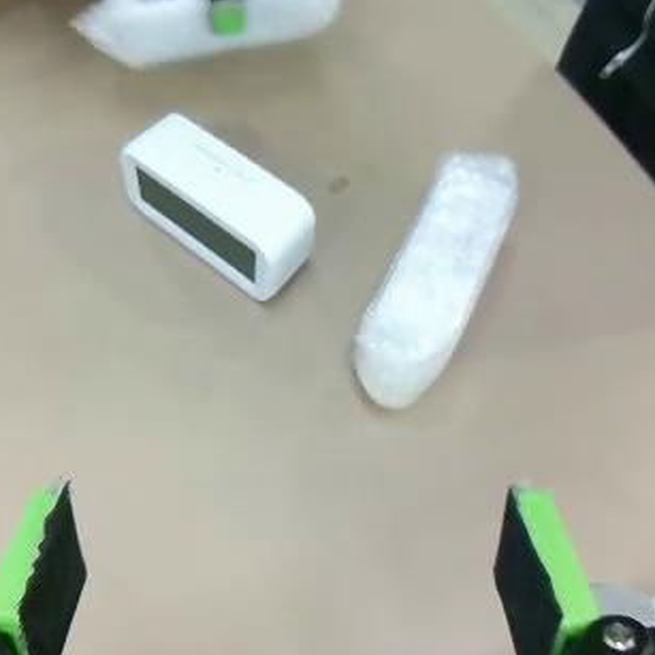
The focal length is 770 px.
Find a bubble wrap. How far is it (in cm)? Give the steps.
Pixel: (421, 310)
Edge pixels: (395, 258), (477, 299)
Apparent span = √((477 - 395)² + (299 - 258)²) = 92 px
Actual span ≈ 5.4 cm
Distance from the camera = focal length × actual span / apparent span = 770 × 5.4 / 92 = 45.2 cm
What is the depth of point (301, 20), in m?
0.512
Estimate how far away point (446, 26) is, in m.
0.657
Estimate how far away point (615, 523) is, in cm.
44.3
